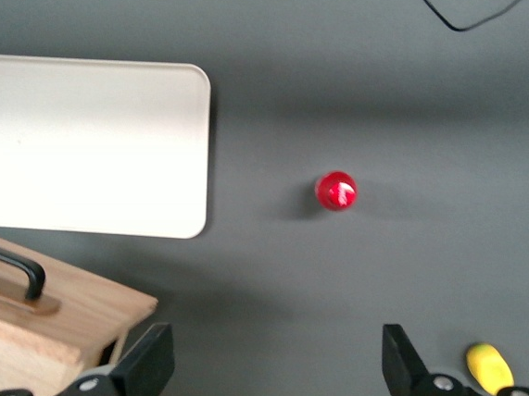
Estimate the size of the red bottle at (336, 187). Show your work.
Physical size ≈ 4.8 cm
Edge pixels: (336, 171), (336, 210)
Apparent size = 210 - 171 = 39 px
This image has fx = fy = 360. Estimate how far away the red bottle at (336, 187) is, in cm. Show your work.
Depth = focal length · physical size / apparent size = 360 · 4.8 / 39 = 44.3 cm
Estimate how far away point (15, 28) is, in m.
0.558
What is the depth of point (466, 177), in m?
0.563
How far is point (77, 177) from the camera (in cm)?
57.5
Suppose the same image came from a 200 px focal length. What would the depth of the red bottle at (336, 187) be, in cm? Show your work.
Depth = focal length · physical size / apparent size = 200 · 4.8 / 39 = 24.6 cm
